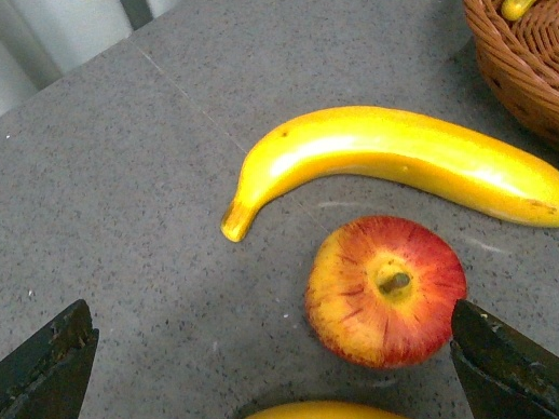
**Before approaching the oval brown wicker basket seen at x=522, y=55, how far must I move horizontally and vertically to be lined up in centimetres? Answer in JSON. Use signs: + is left and down.**
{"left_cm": -15, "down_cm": -3}

**How far off are the gripper fingertips from the banana seen at x=441, y=158 in centimetres? Answer in JSON.**
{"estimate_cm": 18}

**Along the approach axis, how far is the apple seen at x=386, y=280 ahead of the jaws in centimetres? Answer in JSON.**
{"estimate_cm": 7}

**Lateral offset, tool tip to the apple seen at x=386, y=280 in centimetres? Answer in JSON. Count left as positive.**
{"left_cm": -6}

**How far should I advance the hand so its fingertips are level with the oval brown wicker basket seen at x=522, y=55 in centimetres? Answer in JSON.**
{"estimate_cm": 16}

